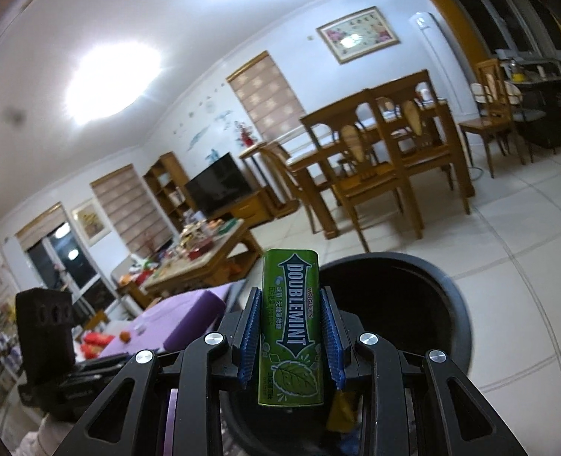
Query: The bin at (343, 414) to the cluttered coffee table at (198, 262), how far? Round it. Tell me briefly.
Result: The distance is about 1.9 metres.
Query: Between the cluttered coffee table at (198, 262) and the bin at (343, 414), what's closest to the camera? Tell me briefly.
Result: Should be the bin.
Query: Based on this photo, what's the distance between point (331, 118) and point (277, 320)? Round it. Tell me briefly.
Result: Estimated: 1.3 metres.
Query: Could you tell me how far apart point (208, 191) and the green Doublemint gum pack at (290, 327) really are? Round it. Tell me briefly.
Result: About 4.1 metres apart.
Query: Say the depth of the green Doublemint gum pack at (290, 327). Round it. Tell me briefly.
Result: I'd estimate 0.1 metres.
